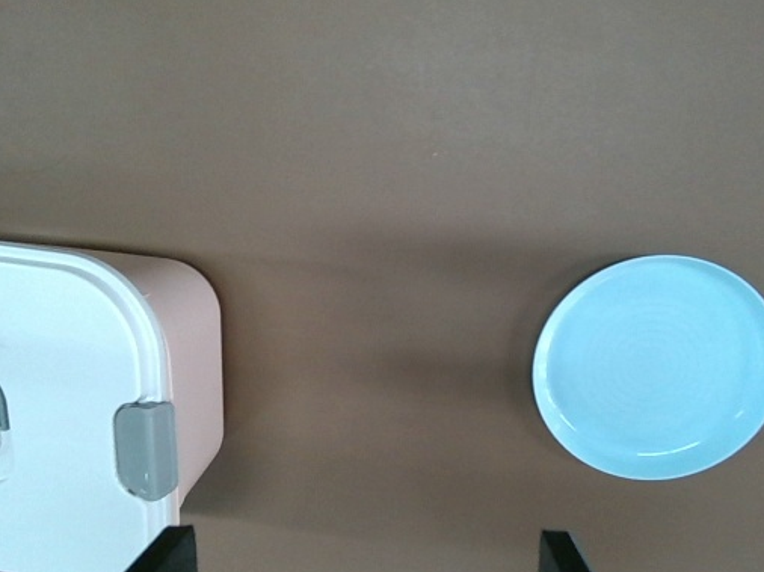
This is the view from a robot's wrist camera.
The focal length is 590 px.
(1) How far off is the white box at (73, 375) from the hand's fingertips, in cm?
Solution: Around 28.5 centimetres, I'd say.
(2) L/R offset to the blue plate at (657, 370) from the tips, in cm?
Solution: 20.9 centimetres to the right, more or less.
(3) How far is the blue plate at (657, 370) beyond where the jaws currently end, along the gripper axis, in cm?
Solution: Around 29.9 centimetres to go.
